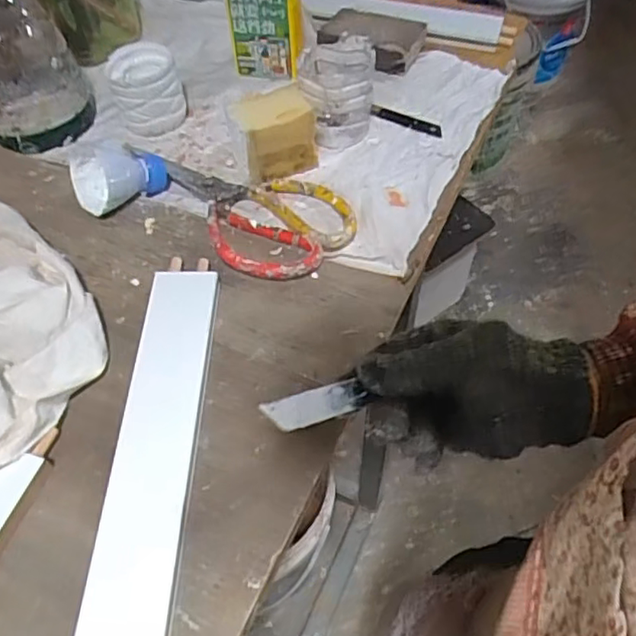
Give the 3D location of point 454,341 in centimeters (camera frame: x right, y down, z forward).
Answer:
(7.7, 1.3, 34.0)

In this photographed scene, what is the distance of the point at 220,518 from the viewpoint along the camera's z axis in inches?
13.95

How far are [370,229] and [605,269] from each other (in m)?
1.240

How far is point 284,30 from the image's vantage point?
0.566 m

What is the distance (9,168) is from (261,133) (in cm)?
22.9

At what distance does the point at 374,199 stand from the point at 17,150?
1.066 feet

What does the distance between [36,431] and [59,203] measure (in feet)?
0.707

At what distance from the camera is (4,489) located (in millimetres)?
356

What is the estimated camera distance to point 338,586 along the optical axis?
1.109 metres

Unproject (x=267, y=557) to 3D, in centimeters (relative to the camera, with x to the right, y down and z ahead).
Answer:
(-2.9, 13.5, 34.0)

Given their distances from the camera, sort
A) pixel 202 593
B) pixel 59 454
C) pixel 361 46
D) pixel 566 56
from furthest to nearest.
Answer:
pixel 566 56 > pixel 361 46 > pixel 59 454 > pixel 202 593

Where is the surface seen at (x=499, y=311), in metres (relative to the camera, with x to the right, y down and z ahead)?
(0.447, -0.016, 1.477)

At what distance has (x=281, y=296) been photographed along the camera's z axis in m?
0.449

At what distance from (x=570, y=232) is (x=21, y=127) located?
4.625 ft

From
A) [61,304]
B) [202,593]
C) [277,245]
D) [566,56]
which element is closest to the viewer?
[202,593]

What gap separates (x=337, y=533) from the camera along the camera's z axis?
1.155 metres

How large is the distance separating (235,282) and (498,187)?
138.7cm

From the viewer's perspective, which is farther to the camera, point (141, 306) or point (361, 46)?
point (361, 46)

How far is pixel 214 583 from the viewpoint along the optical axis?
1.097ft

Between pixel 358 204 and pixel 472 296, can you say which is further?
pixel 472 296

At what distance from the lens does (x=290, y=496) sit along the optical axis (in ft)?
1.196

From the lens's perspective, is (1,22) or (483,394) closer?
(483,394)

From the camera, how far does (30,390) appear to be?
38.9cm
